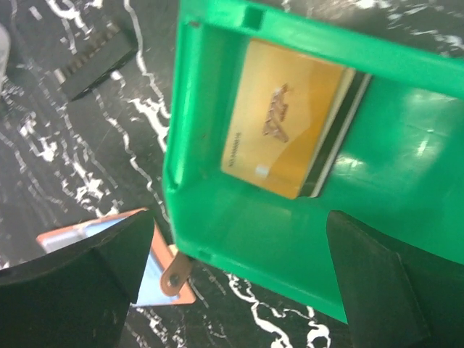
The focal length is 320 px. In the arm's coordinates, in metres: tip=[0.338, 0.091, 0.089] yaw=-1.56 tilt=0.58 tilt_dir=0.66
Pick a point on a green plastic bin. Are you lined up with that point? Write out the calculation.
Green plastic bin: at (440, 175)
Where the gripper would land: (270, 176)
Gap right in the picture ≈ 0.094 m
Gap up in the picture ≈ 0.006 m
Picture right, in the arm's axes = (cos(yaw), sin(yaw)) = (cos(-1.56), sin(-1.56)) = (0.011, -1.000)
Picture up, in the arm's axes = (-sin(yaw), cos(yaw)) = (1.000, 0.011)
Move = gap right × picture right + gap up × picture up = 0.094 × (0.011, -1.000) + 0.006 × (1.000, 0.011) = (0.007, -0.094) m
Target = tip + move = (0.338, 0.091) + (0.007, -0.094) = (0.345, -0.003) m
Distance to move = √(0.007² + (-0.094)²) = 0.094 m
Lined up (within 0.02 m)? 0.094 ≥ 0.02, so no
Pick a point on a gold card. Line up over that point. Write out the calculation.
Gold card: at (278, 154)
Where the gripper would land: (270, 176)
Gap right in the picture ≈ 0.004 m
Gap up in the picture ≈ 0.014 m
Picture right, in the arm's axes = (cos(yaw), sin(yaw)) = (cos(-1.56), sin(-1.56)) = (0.011, -1.000)
Picture up, in the arm's axes = (-sin(yaw), cos(yaw)) = (1.000, 0.011)
Move = gap right × picture right + gap up × picture up = 0.004 × (0.011, -1.000) + 0.014 × (1.000, 0.011) = (0.014, -0.004) m
Target = tip + move = (0.338, 0.091) + (0.014, -0.004) = (0.352, 0.087) m
Distance to move = √(0.014² + (-0.004)²) = 0.015 m
Lined up to begin with (within 0.02 m)? 0.015 < 0.02, so yes
